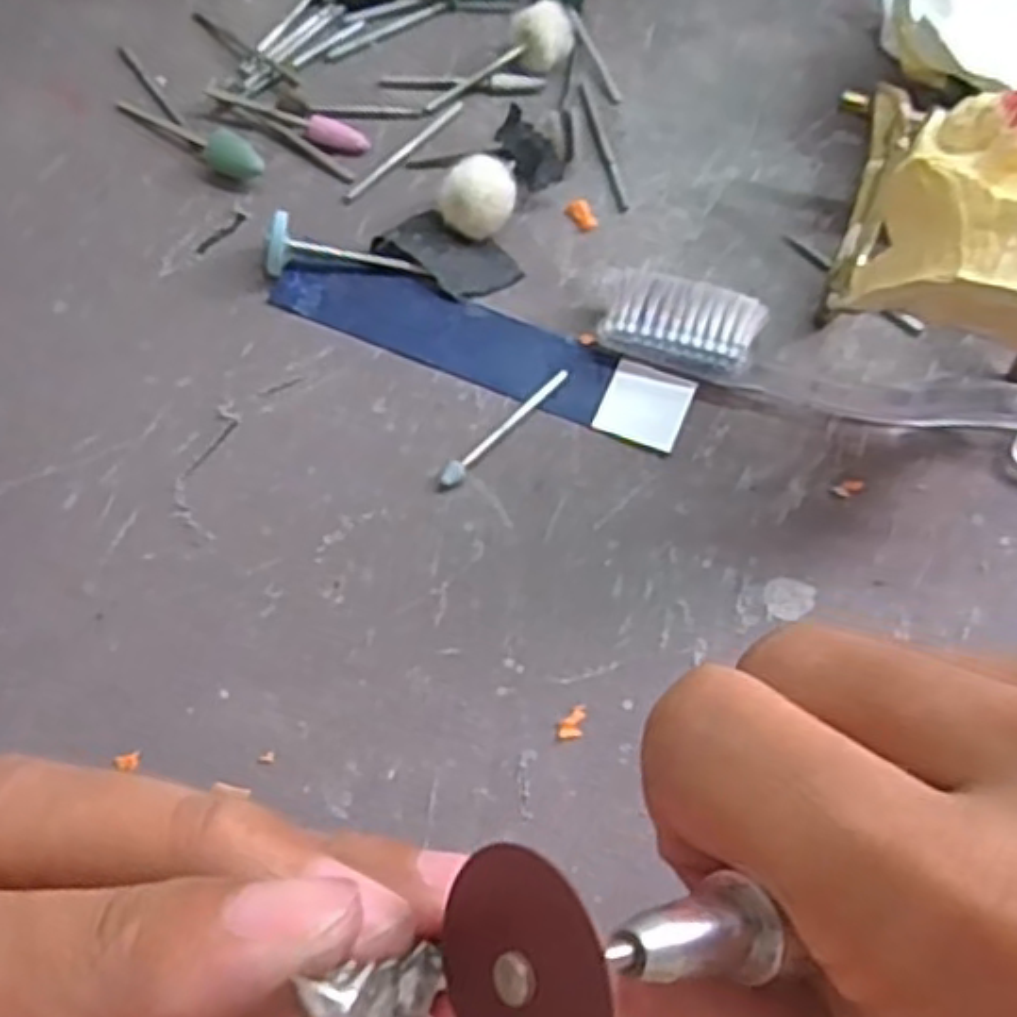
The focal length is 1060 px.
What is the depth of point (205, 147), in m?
0.266
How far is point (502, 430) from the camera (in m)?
0.243
